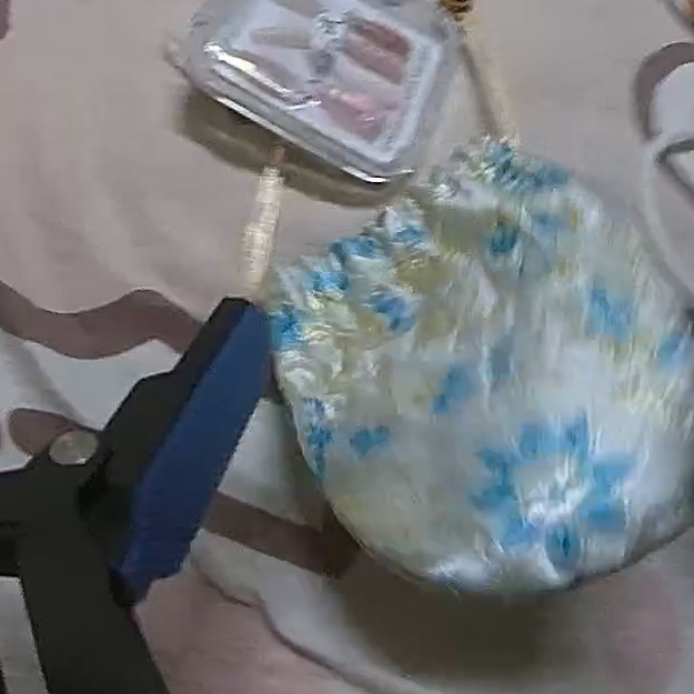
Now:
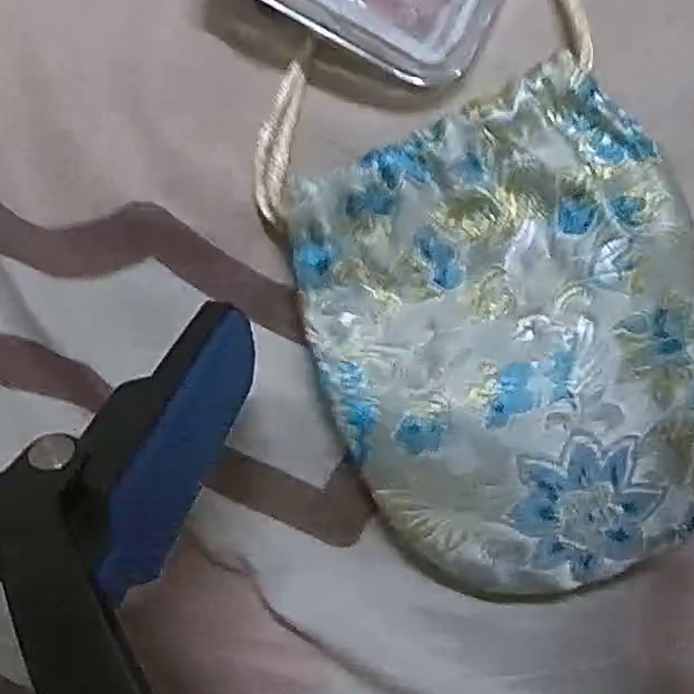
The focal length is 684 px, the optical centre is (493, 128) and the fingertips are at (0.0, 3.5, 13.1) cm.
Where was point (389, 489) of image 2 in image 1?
[371, 524]
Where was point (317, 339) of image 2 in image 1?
[294, 394]
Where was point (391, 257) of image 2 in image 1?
[351, 318]
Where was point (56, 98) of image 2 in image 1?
[56, 195]
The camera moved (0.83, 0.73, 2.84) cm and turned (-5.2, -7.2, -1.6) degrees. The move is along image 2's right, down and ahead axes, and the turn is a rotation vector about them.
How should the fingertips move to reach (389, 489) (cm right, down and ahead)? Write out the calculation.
In image 1: (371, 524)
Lens distortion: too large to triangulate
Estimated depth ≈ 12.0 cm
Right of the camera ≈ -2.0 cm
Down from the camera ≈ 7.1 cm
From the fingertips = (right, down, depth) - fingertips = (-2.0, 7.1, 12.0) - (0.0, 3.5, 13.1) = (-2.0, 3.6, -1.1) cm
Between the fingers? no
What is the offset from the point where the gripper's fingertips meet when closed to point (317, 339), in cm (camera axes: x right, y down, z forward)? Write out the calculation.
In image 1: (294, 394)
Lens distortion: too large to triangulate
Estimated depth ≈ 12.8 cm
Right of the camera ≈ -3.5 cm
Down from the camera ≈ 4.2 cm
From the fingertips = (right, down, depth) - fingertips = (-3.5, 4.2, 12.8) - (0.0, 3.5, 13.1) = (-3.5, 0.7, -0.3) cm
Between the fingers? maybe
